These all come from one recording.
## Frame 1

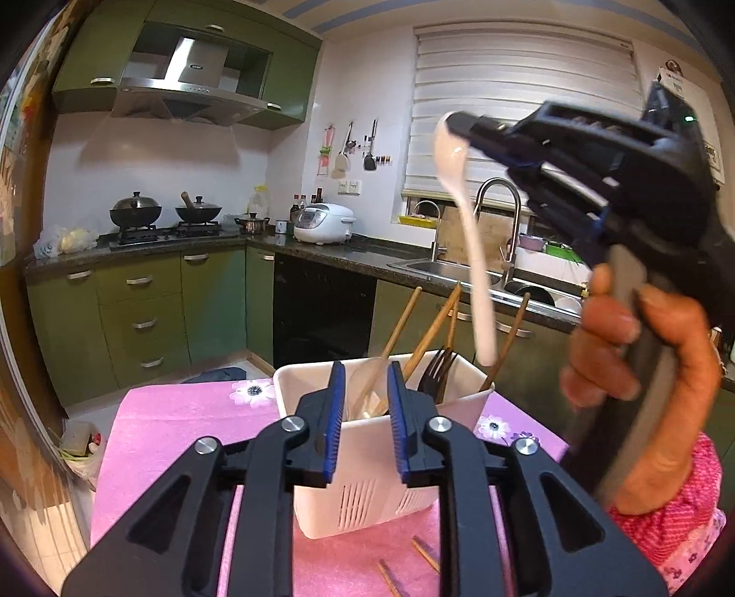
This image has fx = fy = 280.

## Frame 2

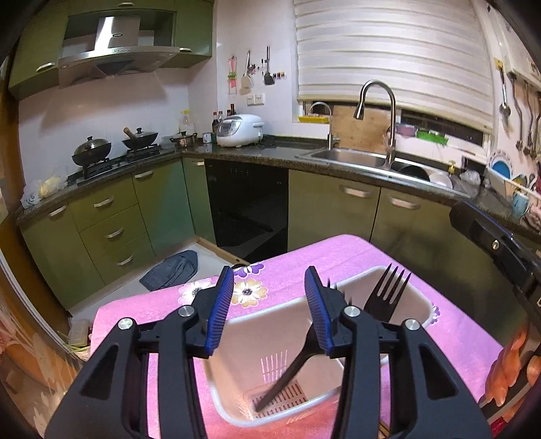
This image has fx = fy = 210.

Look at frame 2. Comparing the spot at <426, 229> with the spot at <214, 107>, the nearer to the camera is the spot at <426, 229>.
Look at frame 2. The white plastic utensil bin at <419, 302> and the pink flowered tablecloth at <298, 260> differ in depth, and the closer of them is the white plastic utensil bin.
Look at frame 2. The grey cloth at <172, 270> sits 1.4 meters from the camera.
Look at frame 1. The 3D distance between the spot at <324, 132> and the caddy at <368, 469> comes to 2.0 meters.
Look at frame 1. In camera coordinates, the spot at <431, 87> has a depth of 1.3 meters.
